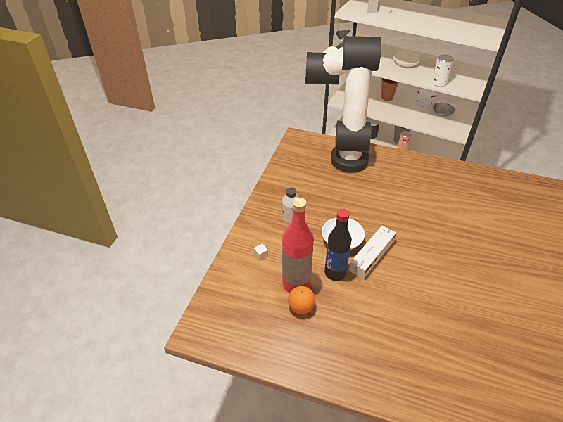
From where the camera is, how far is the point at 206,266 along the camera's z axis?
85.74 inches

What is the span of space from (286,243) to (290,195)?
269 millimetres

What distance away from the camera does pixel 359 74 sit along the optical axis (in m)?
1.389

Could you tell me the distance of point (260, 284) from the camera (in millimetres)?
1229

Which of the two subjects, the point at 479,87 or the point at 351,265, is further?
the point at 479,87

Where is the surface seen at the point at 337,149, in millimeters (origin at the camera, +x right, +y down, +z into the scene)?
(185, -203, 1513)

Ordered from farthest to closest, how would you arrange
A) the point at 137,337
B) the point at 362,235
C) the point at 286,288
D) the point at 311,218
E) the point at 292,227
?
the point at 137,337 > the point at 311,218 > the point at 362,235 > the point at 286,288 > the point at 292,227

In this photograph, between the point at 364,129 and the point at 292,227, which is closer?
the point at 292,227

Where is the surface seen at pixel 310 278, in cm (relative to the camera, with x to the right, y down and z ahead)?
(7.7, 17.8, 120.2)

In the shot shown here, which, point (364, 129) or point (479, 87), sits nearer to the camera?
point (364, 129)

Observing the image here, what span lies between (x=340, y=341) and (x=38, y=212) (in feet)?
5.849

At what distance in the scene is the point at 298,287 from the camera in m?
1.152

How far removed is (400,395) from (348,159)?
0.790 meters

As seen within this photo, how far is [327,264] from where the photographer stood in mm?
1212

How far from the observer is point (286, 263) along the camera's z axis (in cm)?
113.4

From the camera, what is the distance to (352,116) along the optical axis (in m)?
1.453

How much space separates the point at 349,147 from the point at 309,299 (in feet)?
1.923

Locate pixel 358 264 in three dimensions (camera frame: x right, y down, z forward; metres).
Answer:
(0.206, 0.142, 1.228)

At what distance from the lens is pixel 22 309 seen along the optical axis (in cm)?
201.3

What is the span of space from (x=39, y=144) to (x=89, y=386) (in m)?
0.986

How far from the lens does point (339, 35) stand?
5.109 feet

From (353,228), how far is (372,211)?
119 mm

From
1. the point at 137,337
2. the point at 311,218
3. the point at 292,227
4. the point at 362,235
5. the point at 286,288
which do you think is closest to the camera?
the point at 292,227
